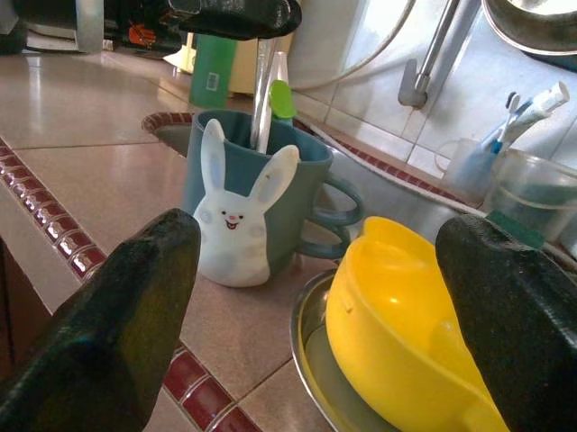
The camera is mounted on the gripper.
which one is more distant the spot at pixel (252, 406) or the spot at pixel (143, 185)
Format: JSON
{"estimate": "spot at pixel (143, 185)"}

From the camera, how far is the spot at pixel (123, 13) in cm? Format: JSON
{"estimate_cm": 15.5}

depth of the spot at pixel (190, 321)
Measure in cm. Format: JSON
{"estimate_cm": 19.4}

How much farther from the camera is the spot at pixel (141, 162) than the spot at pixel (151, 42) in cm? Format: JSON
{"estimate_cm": 18.2}

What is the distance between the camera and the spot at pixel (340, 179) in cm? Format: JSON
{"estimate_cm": 21.2}

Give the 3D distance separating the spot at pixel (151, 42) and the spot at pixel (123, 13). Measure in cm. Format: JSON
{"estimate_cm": 1.5}

